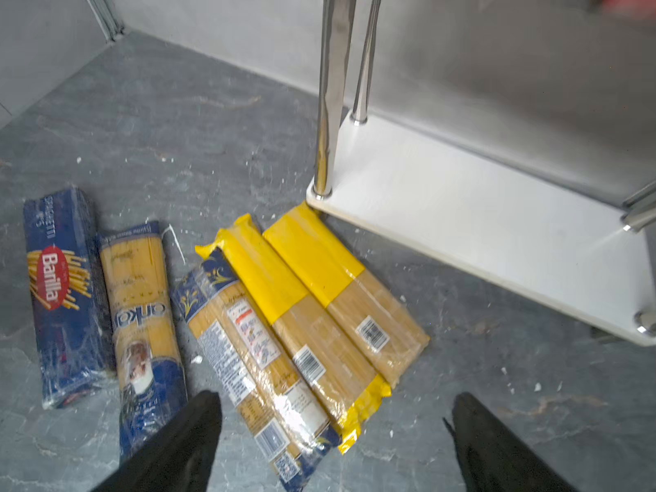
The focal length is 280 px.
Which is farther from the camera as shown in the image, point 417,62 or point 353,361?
point 417,62

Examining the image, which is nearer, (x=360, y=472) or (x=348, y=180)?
(x=360, y=472)

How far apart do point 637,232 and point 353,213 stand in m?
0.443

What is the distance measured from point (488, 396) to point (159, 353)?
1.348ft

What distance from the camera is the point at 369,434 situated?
0.325m

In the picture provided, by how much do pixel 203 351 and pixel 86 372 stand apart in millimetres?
111

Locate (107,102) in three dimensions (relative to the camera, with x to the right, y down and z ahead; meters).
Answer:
(-0.409, -0.251, 0.527)

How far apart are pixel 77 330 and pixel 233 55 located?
0.569 meters

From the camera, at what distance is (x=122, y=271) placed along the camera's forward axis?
357mm

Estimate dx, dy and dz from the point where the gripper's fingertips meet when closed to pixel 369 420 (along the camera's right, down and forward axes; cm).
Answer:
(4.8, 14.8, 23.7)

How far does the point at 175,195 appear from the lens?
0.449 metres

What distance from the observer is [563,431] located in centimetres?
34.3

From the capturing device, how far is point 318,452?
0.284 meters

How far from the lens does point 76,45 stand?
0.612 metres

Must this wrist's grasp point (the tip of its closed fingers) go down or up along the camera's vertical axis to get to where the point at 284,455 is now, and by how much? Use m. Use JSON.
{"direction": "down", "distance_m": 0.155}

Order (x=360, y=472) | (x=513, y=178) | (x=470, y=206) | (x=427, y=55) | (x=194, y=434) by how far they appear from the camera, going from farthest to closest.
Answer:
1. (x=427, y=55)
2. (x=513, y=178)
3. (x=470, y=206)
4. (x=360, y=472)
5. (x=194, y=434)

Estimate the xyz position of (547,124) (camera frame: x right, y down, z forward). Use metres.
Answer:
(0.409, -0.210, 0.496)

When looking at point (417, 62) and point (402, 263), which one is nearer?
point (402, 263)

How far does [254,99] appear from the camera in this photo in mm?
560

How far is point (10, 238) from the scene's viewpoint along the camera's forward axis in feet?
1.315

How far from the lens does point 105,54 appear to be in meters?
0.585

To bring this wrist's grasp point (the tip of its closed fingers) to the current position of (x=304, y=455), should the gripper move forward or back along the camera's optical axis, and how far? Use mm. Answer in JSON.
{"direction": "forward", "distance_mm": 191}

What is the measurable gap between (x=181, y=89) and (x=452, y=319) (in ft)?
2.081

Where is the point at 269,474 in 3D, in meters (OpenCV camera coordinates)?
(-0.063, 0.236, 0.305)

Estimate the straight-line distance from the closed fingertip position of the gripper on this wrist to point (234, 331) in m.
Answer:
0.265

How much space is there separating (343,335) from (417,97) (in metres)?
0.457

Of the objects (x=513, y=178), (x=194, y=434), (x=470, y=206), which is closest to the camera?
(x=194, y=434)
